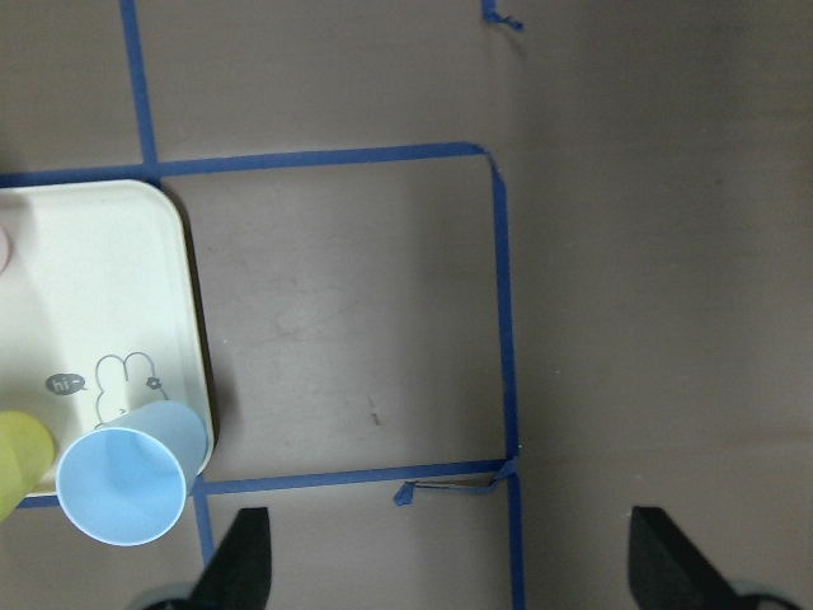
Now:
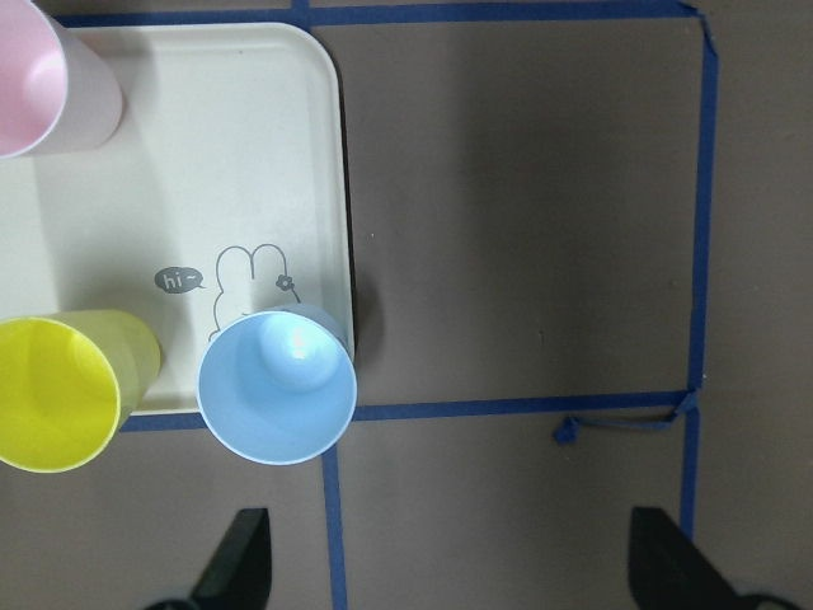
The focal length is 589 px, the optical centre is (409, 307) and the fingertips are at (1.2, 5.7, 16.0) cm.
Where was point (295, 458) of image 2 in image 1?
[145, 539]
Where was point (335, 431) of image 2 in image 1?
[174, 515]
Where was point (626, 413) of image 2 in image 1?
[456, 479]
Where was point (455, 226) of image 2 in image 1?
[295, 331]
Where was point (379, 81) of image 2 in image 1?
[220, 218]
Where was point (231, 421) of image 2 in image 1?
[91, 511]
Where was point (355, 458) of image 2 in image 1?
[224, 524]
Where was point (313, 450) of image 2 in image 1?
[159, 531]
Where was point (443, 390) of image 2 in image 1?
[298, 465]
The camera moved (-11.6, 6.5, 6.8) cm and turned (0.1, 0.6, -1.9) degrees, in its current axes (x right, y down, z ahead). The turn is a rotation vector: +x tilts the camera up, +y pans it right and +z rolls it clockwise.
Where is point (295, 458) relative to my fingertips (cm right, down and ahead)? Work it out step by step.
In image 1: (145, 539)
Lens distortion: small
Corrected for the turn = (145, 539) rotated by (-0.1, -0.6, 1.9) degrees = (130, 532)
Shift in x = 130 − 295 = -165 px
Pixels from centre = 130 − 409 = -279 px
Depth = (focal length × move right − pixels from centre × move ahead) ÷ shift = (589 × (-11.6) − (-279) × 6.8) ÷ (-165) = (-6832.4 − (-1897.2)) ÷ (-165) = -4935.2 ÷ (-165) = 29.9 cm
Right of the camera = (x − centre x) × depth ÷ focal length = (295 − 409) × 29.9 ÷ 589 = -5.8 cm
Down from the camera = (y − centre y) × depth ÷ focal length = (458 − 307) × 29.9 ÷ 589 = 7.7 cm
From the fingertips = (right, down, depth) − fingertips = (-5.8, 7.7, 29.9) − (1.2, 5.7, 16.0) = (-7.0, 2.0, 13.9) cm
If I closed now, would that point be between the fingertips? no
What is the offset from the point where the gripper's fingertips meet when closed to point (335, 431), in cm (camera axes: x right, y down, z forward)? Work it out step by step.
In image 1: (174, 515)
Lens distortion: small
Corrected for the turn = (174, 515) rotated by (-0.1, -0.6, 1.9) degrees = (160, 509)
Shift in x = 160 − 335 = -175 px
Pixels from centre = 160 − 409 = -249 px
Depth = (focal length × move right − pixels from centre × move ahead) ÷ shift = (589 × (-11.6) − (-249) × 6.8) ÷ (-175) = (-6832.4 − (-1693.2)) ÷ (-175) = -5139.2 ÷ (-175) = 29.4 cm
Right of the camera = (x − centre x) × depth ÷ focal length = (335 − 409) × 29.4 ÷ 589 = -3.7 cm
Down from the camera = (y − centre y) × depth ÷ focal length = (431 − 307) × 29.4 ÷ 589 = 6.2 cm
From the fingertips = (right, down, depth) − fingertips = (-3.7, 6.2, 29.4) − (1.2, 5.7, 16.0) = (-4.9, 0.5, 13.4) cm
If I closed now, would that point be between the fingertips? no
